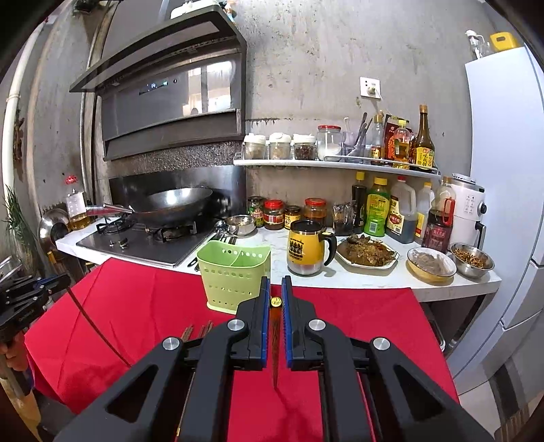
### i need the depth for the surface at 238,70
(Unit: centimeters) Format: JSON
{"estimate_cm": 64.0}

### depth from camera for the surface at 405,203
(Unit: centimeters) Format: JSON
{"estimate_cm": 71.0}

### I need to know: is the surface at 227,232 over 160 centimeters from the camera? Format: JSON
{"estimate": false}

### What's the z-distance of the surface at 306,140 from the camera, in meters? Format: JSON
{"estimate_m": 0.685}

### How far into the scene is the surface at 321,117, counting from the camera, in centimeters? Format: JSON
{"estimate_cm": 72.9}

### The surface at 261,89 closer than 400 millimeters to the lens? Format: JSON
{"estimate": false}

